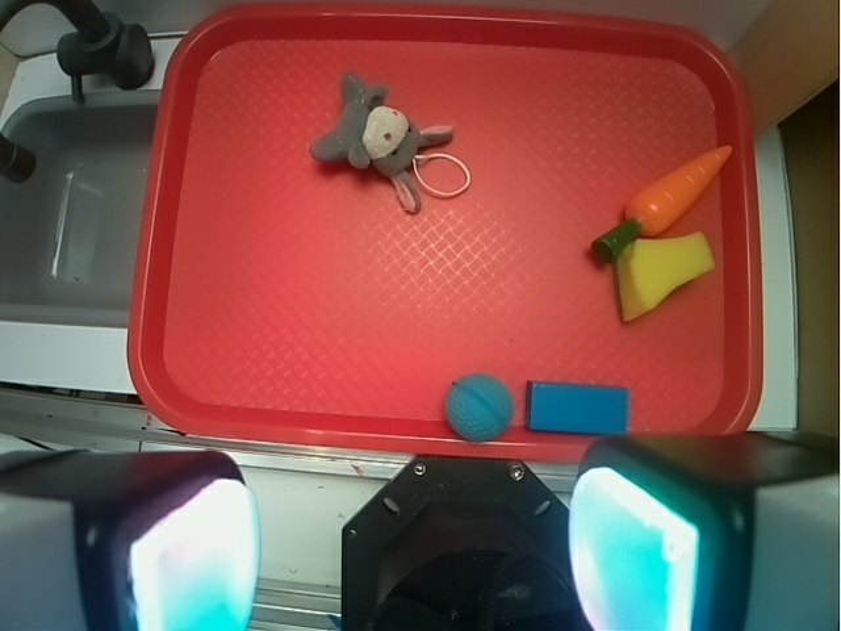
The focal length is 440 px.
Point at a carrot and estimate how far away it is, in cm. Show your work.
Location: (674, 193)
Opposite edges: (650, 184), (678, 219)
Apparent size = sqrt((678 - 650)^2 + (219 - 184)^2) = 45 px
Real size ≈ 2.8 cm
Depth = focal length * real size / apparent size = 440 * 2.8 / 45 = 27.4 cm
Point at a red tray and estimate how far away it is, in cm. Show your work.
Location: (199, 304)
Opposite edges: (145, 211), (759, 249)
Apparent size = sqrt((759 - 145)^2 + (249 - 211)^2) = 615 px
Real size ≈ 40.2 cm
Depth = focal length * real size / apparent size = 440 * 40.2 / 615 = 28.8 cm
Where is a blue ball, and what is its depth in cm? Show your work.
Location: (478, 406)
Opposite edges: (446, 407), (514, 407)
Apparent size = 514 - 446 = 68 px
Real size ≈ 3.8 cm
Depth = focal length * real size / apparent size = 440 * 3.8 / 68 = 24.6 cm
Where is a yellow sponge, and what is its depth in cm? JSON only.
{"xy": [661, 274], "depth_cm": 25.4}
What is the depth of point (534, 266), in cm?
27.7
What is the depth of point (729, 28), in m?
0.276
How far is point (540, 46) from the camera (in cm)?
29.4
